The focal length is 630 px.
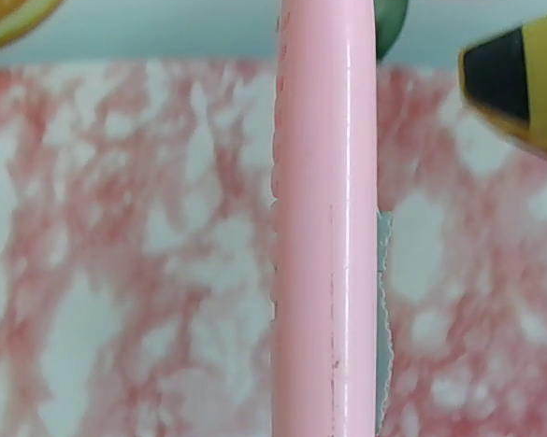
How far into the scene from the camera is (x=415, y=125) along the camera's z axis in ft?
1.517

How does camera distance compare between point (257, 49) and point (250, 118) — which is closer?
point (250, 118)

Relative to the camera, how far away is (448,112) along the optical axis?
0.469m

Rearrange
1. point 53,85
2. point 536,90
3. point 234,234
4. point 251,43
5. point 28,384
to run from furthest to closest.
1. point 251,43
2. point 53,85
3. point 234,234
4. point 28,384
5. point 536,90

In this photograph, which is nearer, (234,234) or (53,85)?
(234,234)

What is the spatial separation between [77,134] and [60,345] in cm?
17.9

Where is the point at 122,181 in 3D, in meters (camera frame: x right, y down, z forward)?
(-0.108, -0.027, 0.442)

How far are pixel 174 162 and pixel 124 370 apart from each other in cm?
15.9

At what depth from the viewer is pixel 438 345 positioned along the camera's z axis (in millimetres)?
356

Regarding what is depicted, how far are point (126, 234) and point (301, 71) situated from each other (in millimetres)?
352

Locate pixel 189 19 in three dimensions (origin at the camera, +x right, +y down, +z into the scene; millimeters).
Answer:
(-77, -179, 543)

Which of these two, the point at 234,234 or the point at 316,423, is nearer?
the point at 316,423

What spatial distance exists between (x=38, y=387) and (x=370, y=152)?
33.4 cm

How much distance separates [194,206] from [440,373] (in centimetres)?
19.5

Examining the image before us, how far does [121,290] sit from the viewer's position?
38.9 centimetres

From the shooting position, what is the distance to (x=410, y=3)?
503 millimetres

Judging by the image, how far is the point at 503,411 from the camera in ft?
1.080

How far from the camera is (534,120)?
163mm

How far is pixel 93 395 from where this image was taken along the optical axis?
0.348 metres

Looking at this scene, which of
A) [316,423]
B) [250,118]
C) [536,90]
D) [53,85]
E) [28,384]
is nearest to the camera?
[316,423]

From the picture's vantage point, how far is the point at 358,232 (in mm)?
74

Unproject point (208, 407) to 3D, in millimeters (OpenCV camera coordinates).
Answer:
(-38, 105, 341)

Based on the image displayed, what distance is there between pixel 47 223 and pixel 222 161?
5.22 inches
